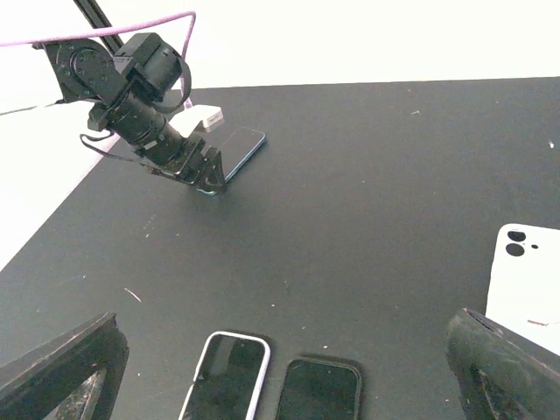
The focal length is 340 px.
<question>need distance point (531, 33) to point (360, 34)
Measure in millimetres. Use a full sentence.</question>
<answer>The Euclidean distance from point (531, 33) to point (360, 34) measures 232 millimetres.</answer>
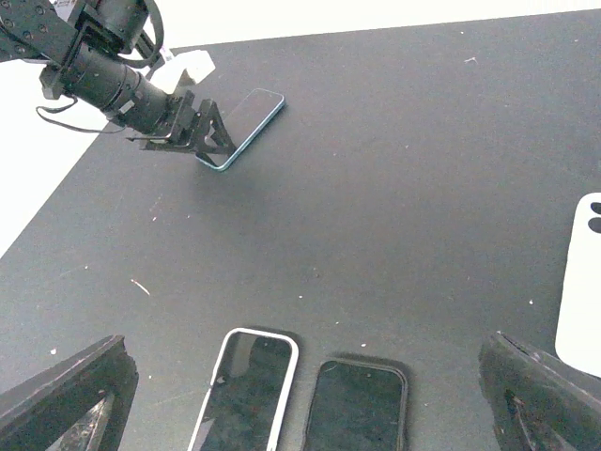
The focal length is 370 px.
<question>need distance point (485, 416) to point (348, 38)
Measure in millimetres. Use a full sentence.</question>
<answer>The Euclidean distance from point (485, 416) to point (348, 38) measures 537 millimetres.</answer>
